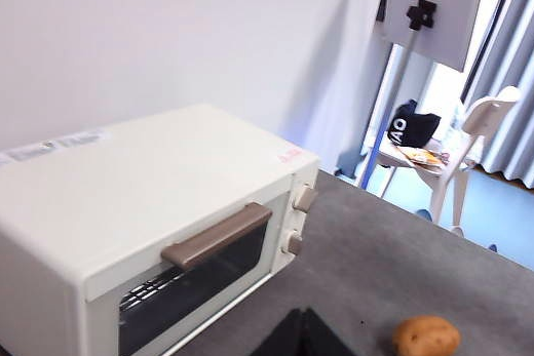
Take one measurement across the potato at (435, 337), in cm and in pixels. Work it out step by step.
Actual size ≈ 8.7 cm
Opposite edges: (394, 347), (458, 332)
Size in pixels = sqrt((458 - 394)^2 + (347 - 332)^2) = 66 px
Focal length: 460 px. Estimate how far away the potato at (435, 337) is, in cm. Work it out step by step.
Distance = focal length * actual size / size in pixels = 460 * 8.7 / 66 = 60.6 cm
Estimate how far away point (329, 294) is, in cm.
70.3
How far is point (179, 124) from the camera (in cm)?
59.7
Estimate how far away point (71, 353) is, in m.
0.398
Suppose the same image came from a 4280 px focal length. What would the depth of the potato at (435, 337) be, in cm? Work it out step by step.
Distance = focal length * actual size / size in pixels = 4280 * 8.7 / 66 = 564.2 cm
